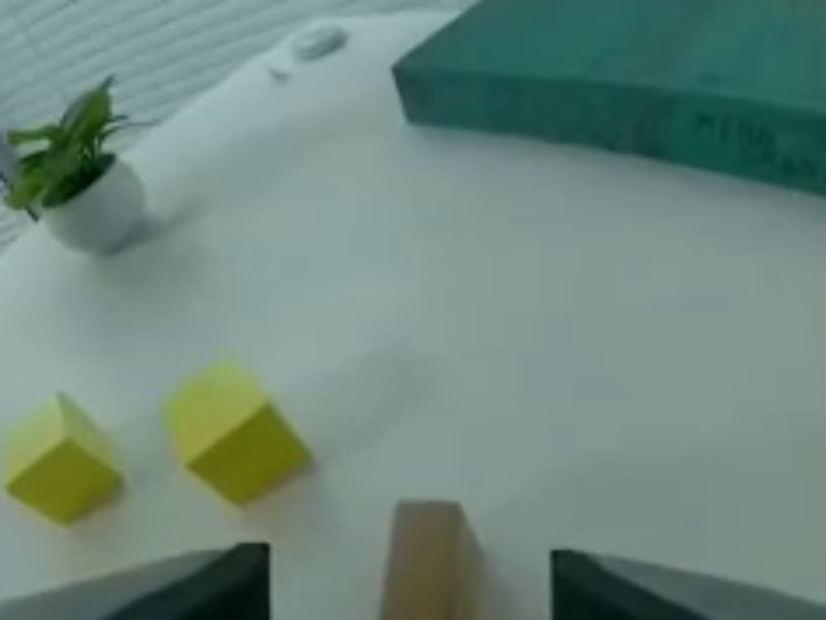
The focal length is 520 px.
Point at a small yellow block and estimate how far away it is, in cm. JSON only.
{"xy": [239, 446], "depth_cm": 14.4}
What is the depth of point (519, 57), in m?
0.241
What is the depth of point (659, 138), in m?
0.206
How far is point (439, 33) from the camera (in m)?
0.290
